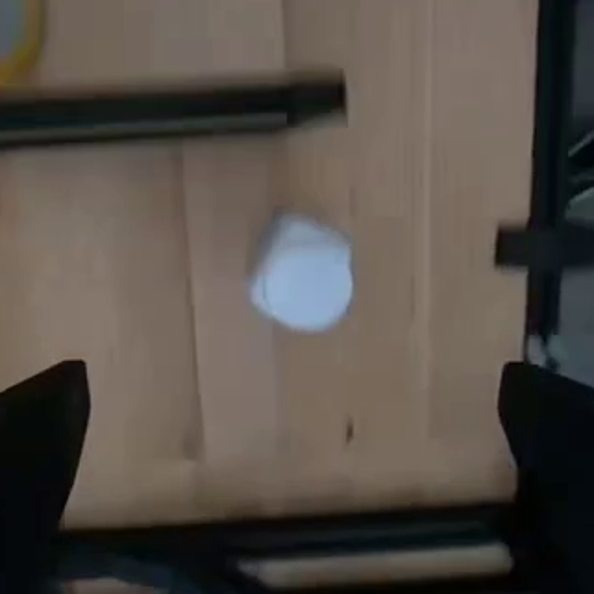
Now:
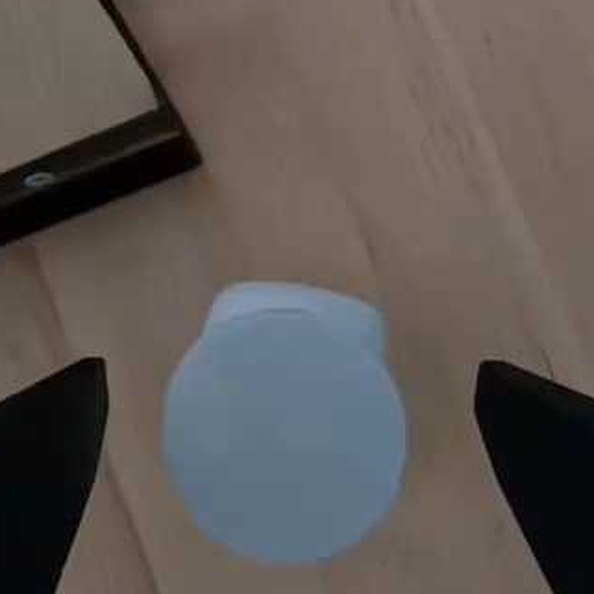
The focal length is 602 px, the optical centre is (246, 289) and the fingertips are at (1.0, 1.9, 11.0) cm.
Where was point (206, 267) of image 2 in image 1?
[270, 191]
